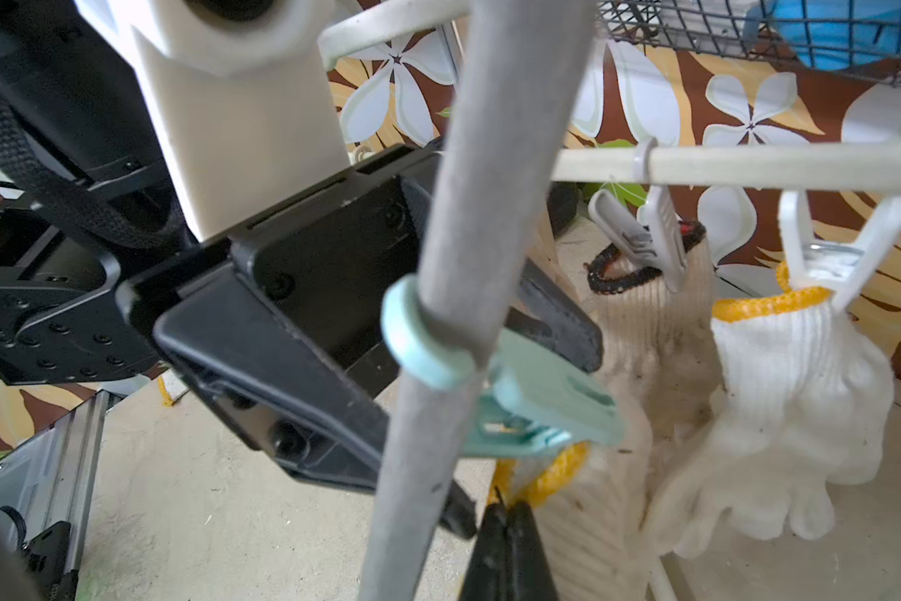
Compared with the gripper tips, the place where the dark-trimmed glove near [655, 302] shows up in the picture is higher.
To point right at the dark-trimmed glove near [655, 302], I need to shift 0.065 m right and 0.011 m up.
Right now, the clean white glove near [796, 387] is 0.121 m from the gripper tips.
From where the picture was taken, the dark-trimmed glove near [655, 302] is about 0.171 m away.
